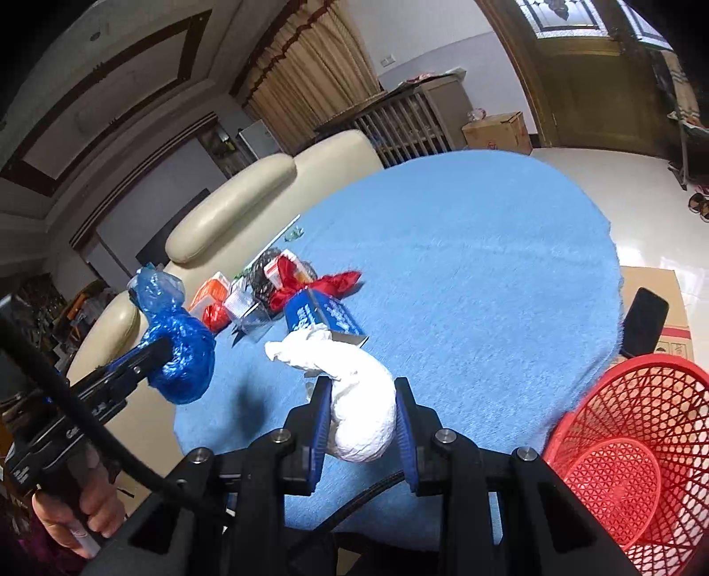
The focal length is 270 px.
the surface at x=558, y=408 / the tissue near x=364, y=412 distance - 15.3 centimeters
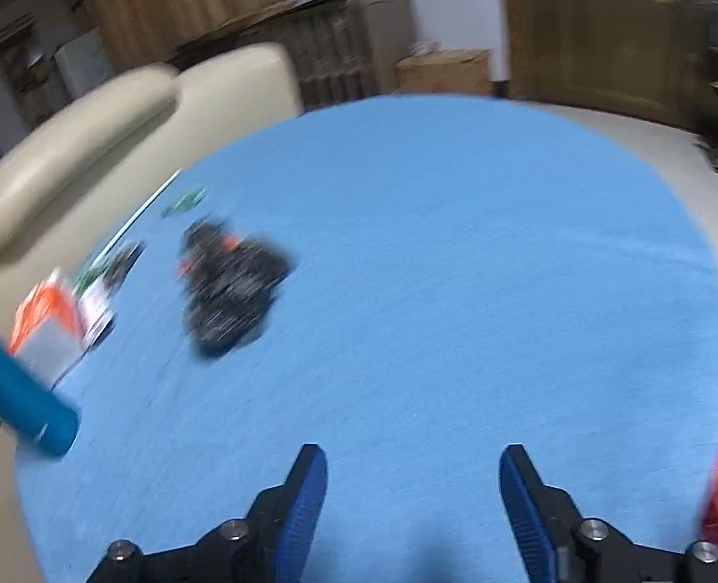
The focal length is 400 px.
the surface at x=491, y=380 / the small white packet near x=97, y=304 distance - 45.7 centimeters
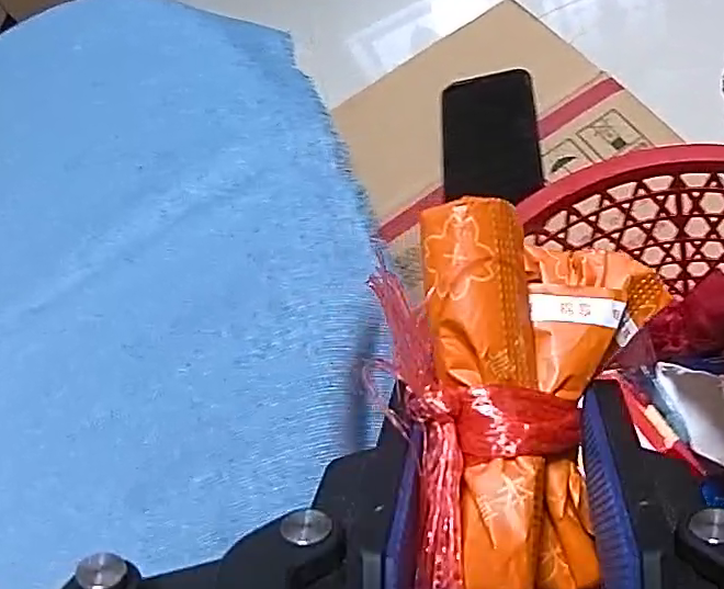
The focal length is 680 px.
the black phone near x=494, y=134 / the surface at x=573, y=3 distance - 82.7 centimeters
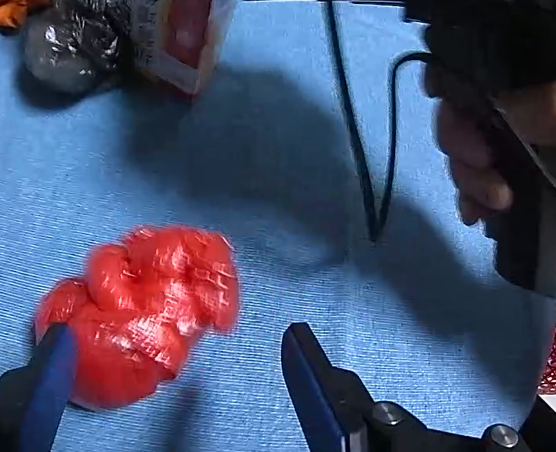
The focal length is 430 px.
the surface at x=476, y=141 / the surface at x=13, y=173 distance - 20.9 centimeters
